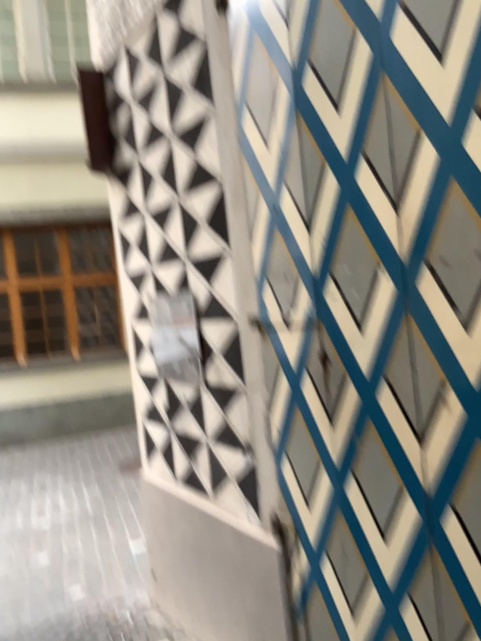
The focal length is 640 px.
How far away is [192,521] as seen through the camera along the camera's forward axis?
2.97 meters

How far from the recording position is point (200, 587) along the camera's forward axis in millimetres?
2977

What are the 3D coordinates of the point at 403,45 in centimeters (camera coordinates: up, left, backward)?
(65, -39, -153)

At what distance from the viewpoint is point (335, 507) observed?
2.00m

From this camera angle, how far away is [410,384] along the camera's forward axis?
1.65 metres

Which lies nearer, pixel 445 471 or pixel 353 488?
pixel 445 471

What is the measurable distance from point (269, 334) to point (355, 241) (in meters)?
0.58

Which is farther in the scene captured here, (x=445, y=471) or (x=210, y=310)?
(x=210, y=310)

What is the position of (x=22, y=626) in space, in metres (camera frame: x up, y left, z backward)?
(-1.68, 1.20, -3.52)

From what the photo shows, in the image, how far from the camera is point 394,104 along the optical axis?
5.19ft

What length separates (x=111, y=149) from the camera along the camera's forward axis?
11.4 feet

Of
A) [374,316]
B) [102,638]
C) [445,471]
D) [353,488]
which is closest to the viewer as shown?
[445,471]

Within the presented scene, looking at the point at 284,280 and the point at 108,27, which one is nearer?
the point at 284,280

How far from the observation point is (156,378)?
3148 mm

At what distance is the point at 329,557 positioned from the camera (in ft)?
6.77

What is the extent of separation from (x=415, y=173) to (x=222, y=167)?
1.01 metres

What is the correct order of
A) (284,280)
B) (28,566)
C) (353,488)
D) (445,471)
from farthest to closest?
1. (28,566)
2. (284,280)
3. (353,488)
4. (445,471)

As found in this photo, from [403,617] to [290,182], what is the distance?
1.31 metres

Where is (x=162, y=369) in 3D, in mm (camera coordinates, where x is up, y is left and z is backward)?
(-238, 375, -3099)

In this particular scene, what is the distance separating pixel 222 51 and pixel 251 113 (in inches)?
12.4

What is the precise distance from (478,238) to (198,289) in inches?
57.7

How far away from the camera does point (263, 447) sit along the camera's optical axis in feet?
7.76

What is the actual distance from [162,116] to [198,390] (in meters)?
1.20
